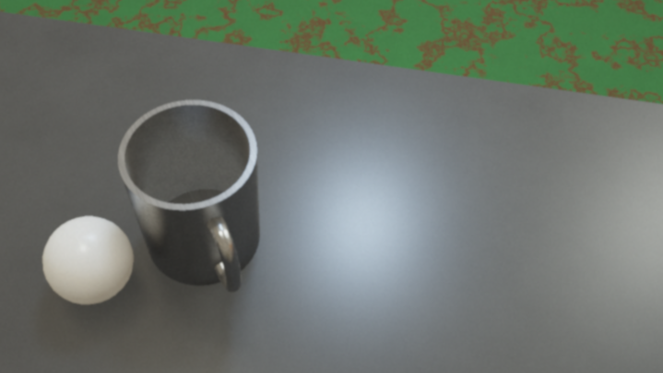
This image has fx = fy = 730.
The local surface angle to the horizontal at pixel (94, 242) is 22 degrees.
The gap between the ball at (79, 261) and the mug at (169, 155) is 0.010 m.
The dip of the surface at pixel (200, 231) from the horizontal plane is 89 degrees.
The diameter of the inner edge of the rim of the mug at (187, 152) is 0.076 m.
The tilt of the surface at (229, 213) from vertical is 1 degree.
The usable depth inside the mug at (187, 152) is 0.092 m.
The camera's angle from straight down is 35 degrees.
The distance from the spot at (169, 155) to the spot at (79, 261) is 0.094 m.
